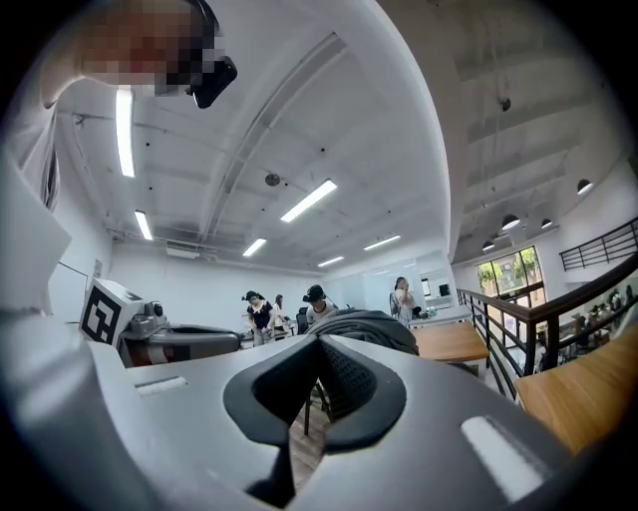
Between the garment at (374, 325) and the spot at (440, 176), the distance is 4.05 m.
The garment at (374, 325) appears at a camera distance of 0.25 m.
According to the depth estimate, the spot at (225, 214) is 3.33 m from the camera.
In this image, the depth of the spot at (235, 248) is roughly 4.37 m.
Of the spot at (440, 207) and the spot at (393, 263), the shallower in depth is the spot at (440, 207).
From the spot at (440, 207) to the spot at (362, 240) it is 2.91 m.
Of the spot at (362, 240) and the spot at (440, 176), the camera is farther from the spot at (362, 240).
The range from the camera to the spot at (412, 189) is 3.20 m.
